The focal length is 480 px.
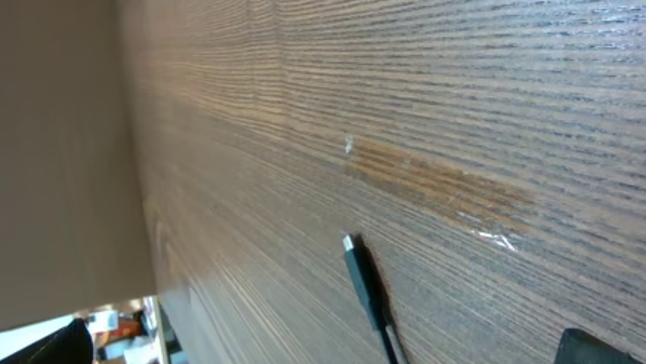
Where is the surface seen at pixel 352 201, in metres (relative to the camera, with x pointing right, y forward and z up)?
(0.013, 0.204, -0.008)

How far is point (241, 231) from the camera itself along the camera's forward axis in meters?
0.351

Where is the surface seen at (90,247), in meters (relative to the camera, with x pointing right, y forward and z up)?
(-0.403, 0.833, -0.114)

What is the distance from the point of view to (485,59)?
12.7cm

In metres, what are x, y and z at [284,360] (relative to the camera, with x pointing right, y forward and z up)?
(-0.025, 0.320, -0.118)

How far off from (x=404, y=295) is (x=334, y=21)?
0.110 metres

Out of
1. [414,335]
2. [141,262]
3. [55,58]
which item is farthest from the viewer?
[141,262]

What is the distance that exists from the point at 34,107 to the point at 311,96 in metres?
0.691

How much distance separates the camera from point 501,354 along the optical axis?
0.465 feet

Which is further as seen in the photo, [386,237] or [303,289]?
[303,289]

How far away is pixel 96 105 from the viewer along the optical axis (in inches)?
30.96

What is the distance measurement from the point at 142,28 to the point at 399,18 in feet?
1.597

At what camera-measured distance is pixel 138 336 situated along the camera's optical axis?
203.2 cm

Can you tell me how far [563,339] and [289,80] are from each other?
0.580ft

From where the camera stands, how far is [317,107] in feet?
0.708

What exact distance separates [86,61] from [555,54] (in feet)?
2.638

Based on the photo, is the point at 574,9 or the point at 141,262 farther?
the point at 141,262

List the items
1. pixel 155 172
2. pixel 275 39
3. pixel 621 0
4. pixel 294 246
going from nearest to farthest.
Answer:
pixel 621 0 → pixel 275 39 → pixel 294 246 → pixel 155 172

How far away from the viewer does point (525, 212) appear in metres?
0.124

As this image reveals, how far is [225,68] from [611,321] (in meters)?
0.272

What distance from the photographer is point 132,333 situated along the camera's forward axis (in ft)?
6.715

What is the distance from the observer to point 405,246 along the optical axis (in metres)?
0.175

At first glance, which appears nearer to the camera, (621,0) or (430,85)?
(621,0)
